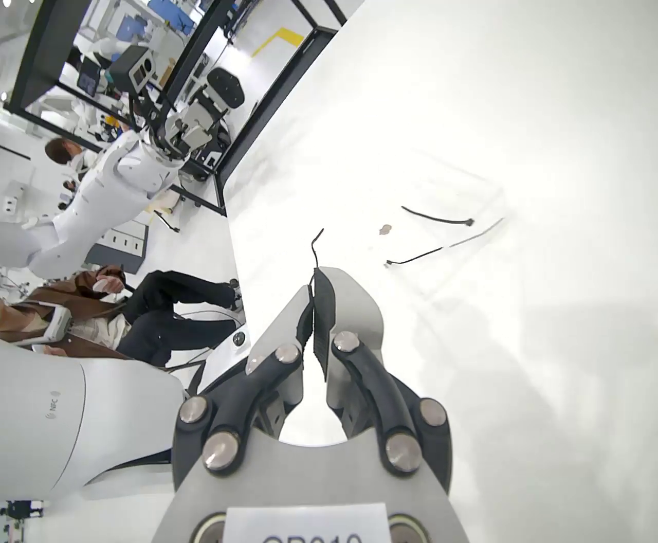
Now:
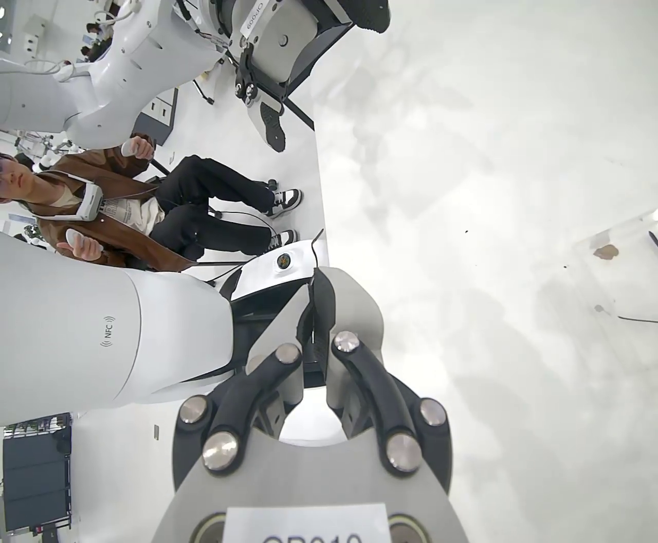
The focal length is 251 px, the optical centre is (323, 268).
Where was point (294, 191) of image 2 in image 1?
hidden
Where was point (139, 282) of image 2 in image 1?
[87, 365]
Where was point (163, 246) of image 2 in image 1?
[129, 358]
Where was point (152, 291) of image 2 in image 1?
[101, 373]
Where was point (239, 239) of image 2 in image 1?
[204, 335]
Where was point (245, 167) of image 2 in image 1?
[211, 273]
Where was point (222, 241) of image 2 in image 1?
[187, 340]
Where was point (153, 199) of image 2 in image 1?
[120, 316]
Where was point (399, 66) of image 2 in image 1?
[273, 165]
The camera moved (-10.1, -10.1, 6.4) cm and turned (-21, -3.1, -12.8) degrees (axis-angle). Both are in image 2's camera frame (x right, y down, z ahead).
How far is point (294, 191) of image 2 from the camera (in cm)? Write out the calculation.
In image 1: hidden, so can't triangulate
Depth by eye ≈ 115.3 cm
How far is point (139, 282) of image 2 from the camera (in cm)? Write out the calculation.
In image 1: (87, 365)
Lens distortion: too large to triangulate
Depth by eye ≈ 36.2 cm
